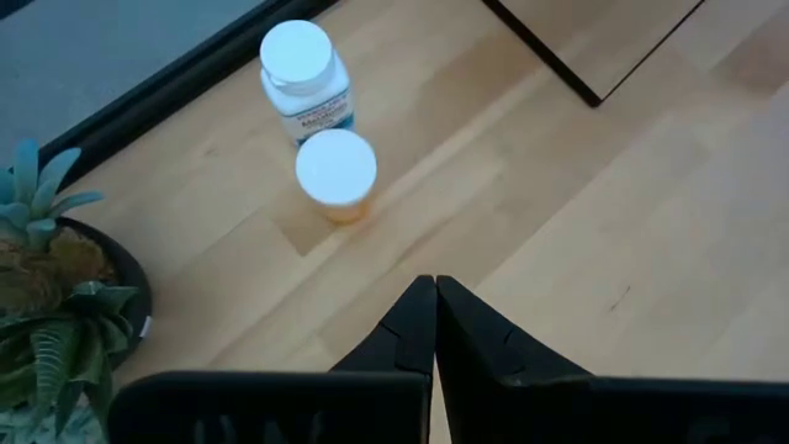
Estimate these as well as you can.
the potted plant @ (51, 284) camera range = 18.0 cm
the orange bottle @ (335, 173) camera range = 22.1 cm
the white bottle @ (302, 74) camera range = 21.5 cm
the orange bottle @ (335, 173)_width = 4.5 cm
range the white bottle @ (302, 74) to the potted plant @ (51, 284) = 15.6 cm
